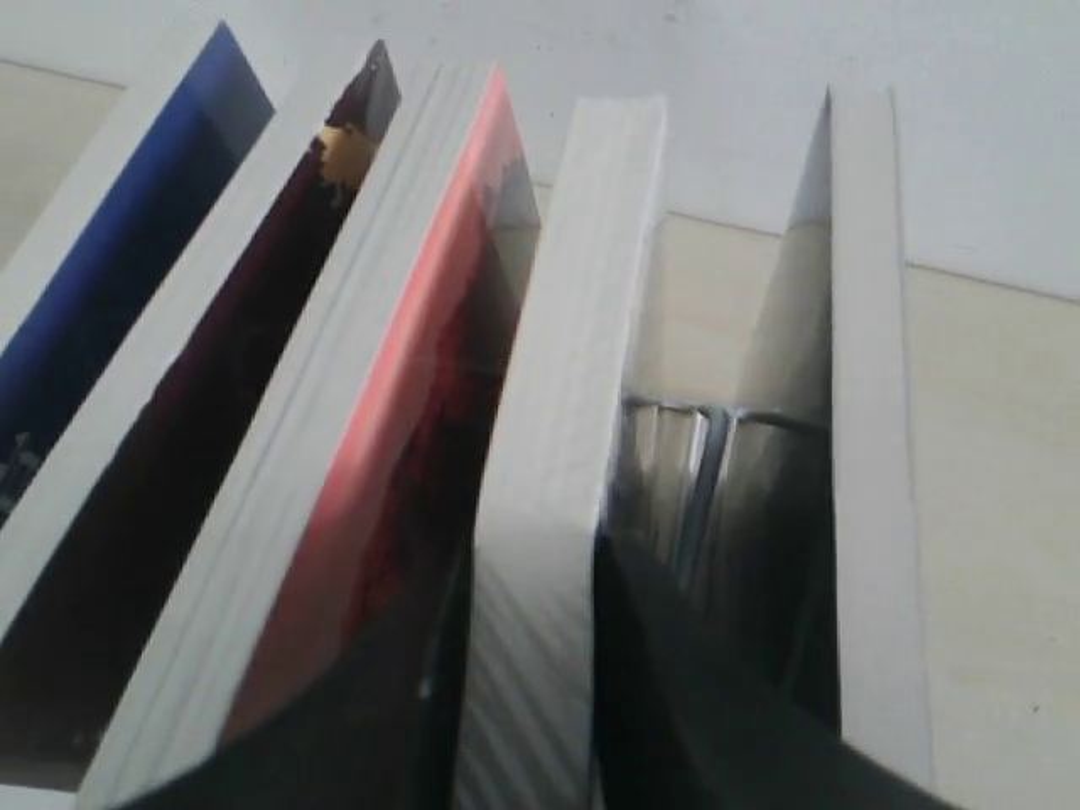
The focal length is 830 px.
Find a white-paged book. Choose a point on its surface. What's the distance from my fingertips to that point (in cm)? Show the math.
Where the fingertips would meet: at (533, 590), depth ≈ 12.0 cm
White-paged book: at (561, 446), depth ≈ 11.1 cm
Forward = object depth - fingertip depth = 11.1 - 12.0 = -0.9 cm
Right of the fingertips ≈ 0.4 cm
Down from the fingertips ≈ -2.2 cm
Total distance = sqrt(forward^2 + right^2 + down^2) = sqrt((-0.9)^2 + 0.4^2 + (-2.2)^2) = 2.4 cm
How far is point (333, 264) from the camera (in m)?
0.146
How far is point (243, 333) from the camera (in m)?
0.152
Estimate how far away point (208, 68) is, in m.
0.186
